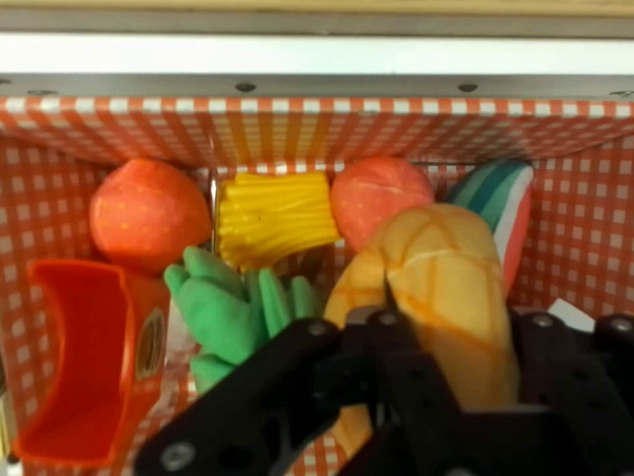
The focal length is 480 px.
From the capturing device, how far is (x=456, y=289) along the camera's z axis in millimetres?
140

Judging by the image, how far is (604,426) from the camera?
8.2 centimetres

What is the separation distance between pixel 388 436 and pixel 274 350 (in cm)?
4.2

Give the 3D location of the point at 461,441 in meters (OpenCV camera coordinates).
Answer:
(0.024, 0.033, 0.079)

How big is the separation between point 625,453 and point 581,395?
2.1 cm

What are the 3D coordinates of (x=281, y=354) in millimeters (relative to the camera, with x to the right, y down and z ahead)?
(-8, 28, 115)

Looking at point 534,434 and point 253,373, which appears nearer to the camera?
point 534,434

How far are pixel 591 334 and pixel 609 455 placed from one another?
0.066 meters

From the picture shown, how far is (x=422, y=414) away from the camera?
0.085 m

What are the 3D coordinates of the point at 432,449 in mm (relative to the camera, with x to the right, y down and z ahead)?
(18, 33, 75)

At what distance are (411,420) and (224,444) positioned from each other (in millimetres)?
35

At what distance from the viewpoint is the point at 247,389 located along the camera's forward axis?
0.106 metres

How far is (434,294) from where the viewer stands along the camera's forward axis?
14.0 cm

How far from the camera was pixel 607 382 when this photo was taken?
0.316 feet

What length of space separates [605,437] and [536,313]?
59mm

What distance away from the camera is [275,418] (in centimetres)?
10.4

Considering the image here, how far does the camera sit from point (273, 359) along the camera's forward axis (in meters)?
0.114

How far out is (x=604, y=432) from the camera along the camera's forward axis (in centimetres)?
7.9

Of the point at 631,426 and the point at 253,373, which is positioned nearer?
the point at 631,426

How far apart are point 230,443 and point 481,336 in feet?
0.239
